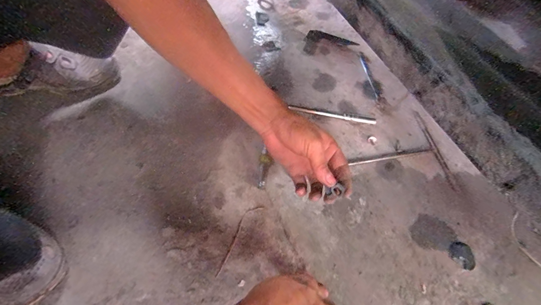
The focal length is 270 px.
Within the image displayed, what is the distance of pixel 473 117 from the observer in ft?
0.54

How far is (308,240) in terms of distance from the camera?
43.3 centimetres

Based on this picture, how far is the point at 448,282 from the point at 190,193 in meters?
0.44

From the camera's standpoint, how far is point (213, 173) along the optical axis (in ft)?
1.62

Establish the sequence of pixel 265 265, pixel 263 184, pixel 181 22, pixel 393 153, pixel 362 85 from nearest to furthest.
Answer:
pixel 181 22
pixel 265 265
pixel 263 184
pixel 393 153
pixel 362 85

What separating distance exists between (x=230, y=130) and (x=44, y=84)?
383 millimetres

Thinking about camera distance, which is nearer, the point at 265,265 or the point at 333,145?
the point at 333,145

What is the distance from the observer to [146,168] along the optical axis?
19.51 inches

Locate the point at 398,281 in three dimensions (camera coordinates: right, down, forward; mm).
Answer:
(194, 194, 407)

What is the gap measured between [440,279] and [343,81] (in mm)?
409

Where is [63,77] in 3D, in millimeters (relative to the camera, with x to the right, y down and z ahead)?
(-418, -151, 544)

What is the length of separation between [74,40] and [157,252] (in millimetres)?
402

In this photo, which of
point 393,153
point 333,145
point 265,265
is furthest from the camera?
point 393,153

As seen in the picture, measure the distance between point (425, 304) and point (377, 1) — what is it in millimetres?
413

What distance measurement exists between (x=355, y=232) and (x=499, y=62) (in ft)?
1.09

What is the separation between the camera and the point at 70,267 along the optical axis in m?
0.42

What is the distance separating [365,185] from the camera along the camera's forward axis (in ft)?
1.58

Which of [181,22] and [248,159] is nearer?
[181,22]

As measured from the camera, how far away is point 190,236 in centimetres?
43.9

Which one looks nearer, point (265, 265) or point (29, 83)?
point (265, 265)

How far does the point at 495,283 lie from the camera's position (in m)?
0.42

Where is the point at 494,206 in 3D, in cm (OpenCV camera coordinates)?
(39.2, 9.4, 47.1)

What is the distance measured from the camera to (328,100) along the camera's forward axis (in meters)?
0.58
